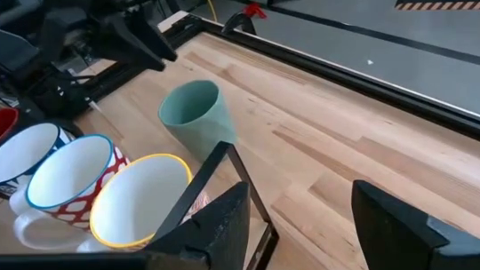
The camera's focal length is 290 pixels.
Which way should the camera pan to bring the yellow-dotted mug at [140, 195] to the centre of the view, right or left?
left
If something struck the blue-patterned mug at [15, 161] on its left as seen in the photo, would the blue-patterned mug at [15, 161] move toward the middle or the edge of the frame?
the middle
If you widened the canvas to add room next to the white handle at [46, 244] on the side away from the yellow-dotted mug at [140, 195], which edge would you extend, left or right?
left
If the robot was trying to centre the white handle, did its aim overshoot to the left?
no
